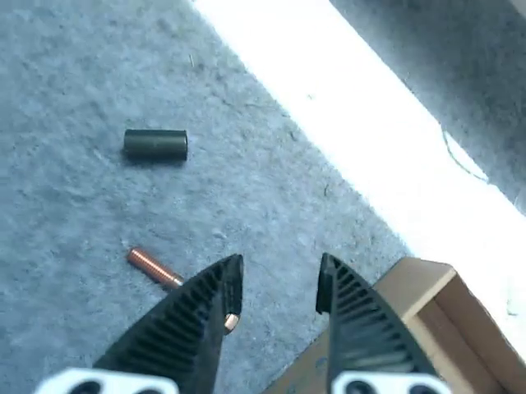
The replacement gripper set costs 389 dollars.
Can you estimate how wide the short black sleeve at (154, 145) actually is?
19 mm

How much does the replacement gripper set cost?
389 dollars

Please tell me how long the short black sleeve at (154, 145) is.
35 mm

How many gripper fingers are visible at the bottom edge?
Two

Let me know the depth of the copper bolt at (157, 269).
216 mm

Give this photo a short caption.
Gripper above small parts on grey floor

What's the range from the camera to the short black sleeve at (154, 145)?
212 mm

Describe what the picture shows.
A dark two-fingered gripper is held over a grey surface with a copper-coloured rod, a short dark cylinder, a cardboard box in the corner and a bright strip of light.

